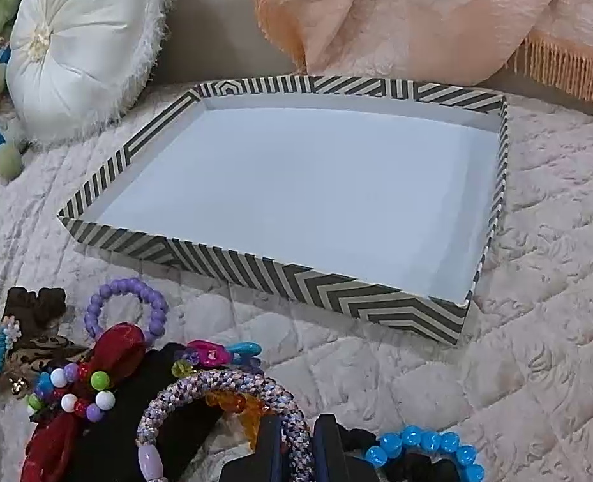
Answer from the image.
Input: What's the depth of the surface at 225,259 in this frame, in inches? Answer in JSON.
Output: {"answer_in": 8.6}
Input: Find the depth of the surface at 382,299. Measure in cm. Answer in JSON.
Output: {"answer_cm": 17.9}
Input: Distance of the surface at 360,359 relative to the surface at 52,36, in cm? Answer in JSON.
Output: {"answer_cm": 63.9}
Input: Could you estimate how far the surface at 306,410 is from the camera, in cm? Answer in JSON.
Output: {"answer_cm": 17.6}
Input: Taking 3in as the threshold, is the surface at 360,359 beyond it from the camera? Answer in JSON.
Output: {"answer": true}
